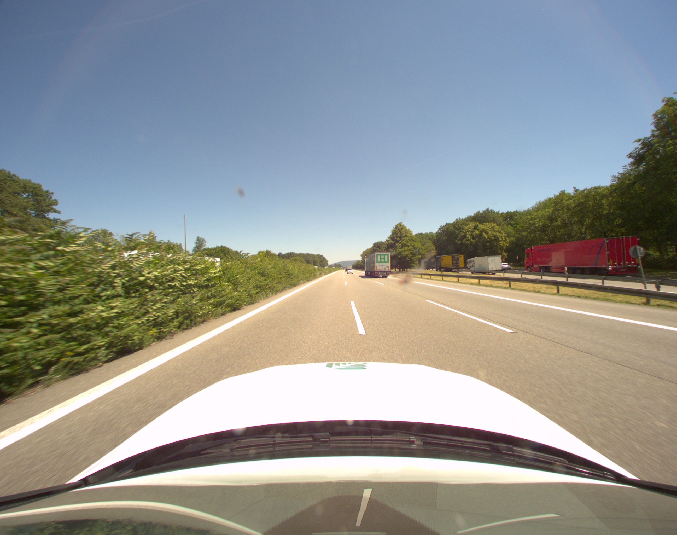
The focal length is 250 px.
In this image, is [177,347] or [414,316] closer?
[177,347]

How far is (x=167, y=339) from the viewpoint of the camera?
5.70 metres

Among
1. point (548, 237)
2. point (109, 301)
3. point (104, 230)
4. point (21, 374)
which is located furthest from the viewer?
point (548, 237)

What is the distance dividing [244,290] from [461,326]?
861cm

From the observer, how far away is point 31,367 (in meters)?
3.36

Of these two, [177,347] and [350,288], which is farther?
[350,288]

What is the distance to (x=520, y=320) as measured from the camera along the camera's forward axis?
7.15 meters

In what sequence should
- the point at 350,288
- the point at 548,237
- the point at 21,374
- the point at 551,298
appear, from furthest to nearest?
1. the point at 548,237
2. the point at 350,288
3. the point at 551,298
4. the point at 21,374

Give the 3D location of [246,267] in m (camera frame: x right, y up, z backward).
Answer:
(-4.70, -0.08, -12.25)

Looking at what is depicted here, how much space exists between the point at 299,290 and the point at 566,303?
1454 cm

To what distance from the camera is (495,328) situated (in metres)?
6.27

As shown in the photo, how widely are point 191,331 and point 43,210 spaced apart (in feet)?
221

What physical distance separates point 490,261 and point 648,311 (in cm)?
3367

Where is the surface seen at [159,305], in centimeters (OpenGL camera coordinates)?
(-404, -86, -558)

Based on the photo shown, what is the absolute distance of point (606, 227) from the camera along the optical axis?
30.8 metres

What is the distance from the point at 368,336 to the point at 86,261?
597 cm

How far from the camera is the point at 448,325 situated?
6.64 meters

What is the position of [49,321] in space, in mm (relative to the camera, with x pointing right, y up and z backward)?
(-4273, -795, -3687)

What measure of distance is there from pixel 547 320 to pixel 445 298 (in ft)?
17.7

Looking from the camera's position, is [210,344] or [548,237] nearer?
[210,344]

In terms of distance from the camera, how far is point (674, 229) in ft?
88.4

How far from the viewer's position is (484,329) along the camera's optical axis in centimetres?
618

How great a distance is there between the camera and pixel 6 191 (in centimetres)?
3776
